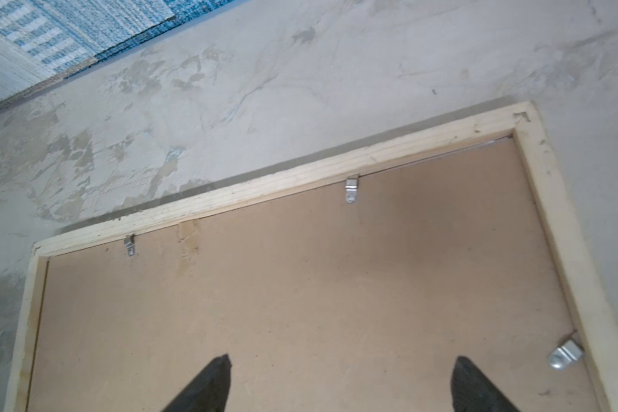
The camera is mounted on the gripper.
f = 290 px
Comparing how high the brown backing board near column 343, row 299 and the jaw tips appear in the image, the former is higher.
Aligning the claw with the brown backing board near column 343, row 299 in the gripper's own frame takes 0.4 centimeters to the right and 5.2 centimeters down.
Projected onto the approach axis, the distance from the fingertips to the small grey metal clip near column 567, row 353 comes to 4.6 centimeters.
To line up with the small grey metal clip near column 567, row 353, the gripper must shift right.
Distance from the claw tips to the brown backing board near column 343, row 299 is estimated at 10.5 centimeters.
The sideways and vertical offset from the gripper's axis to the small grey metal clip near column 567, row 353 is 12.5 centimeters to the right and 4.7 centimeters down.
